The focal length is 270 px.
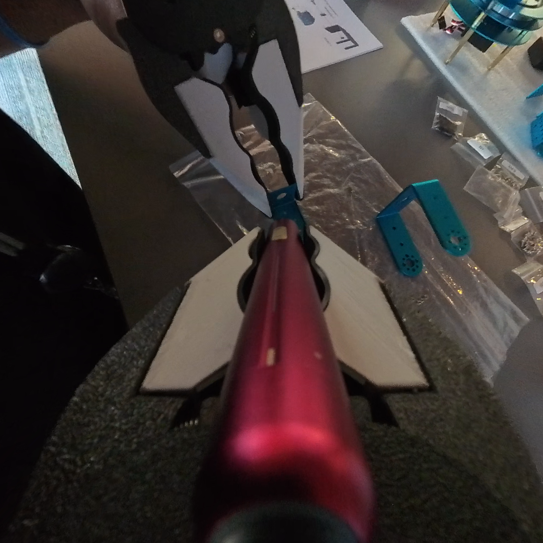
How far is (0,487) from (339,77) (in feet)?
1.368

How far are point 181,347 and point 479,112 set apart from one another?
43.6cm

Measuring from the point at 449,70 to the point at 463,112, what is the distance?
0.071m

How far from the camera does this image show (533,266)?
0.857 ft

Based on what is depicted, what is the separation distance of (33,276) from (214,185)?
0.137 meters

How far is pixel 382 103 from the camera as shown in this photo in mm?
298

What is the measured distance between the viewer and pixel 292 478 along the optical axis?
0.040 meters

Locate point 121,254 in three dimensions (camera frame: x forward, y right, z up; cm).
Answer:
(21.0, -11.1, 1.4)

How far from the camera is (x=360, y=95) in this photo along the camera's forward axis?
0.296 metres

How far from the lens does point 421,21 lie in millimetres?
348

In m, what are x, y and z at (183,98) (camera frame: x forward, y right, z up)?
(0.152, -0.049, 0.098)

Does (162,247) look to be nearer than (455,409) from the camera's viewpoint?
No

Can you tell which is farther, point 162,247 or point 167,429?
point 162,247

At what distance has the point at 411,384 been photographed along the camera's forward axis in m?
0.063

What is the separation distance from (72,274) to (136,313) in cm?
4.6

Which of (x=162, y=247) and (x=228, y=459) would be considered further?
(x=162, y=247)

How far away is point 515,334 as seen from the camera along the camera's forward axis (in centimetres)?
24.0

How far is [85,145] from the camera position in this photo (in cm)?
23.0

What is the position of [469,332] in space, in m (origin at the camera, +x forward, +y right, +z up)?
(0.234, 0.175, -0.053)

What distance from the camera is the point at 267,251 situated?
0.352 ft

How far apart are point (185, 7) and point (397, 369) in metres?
0.185
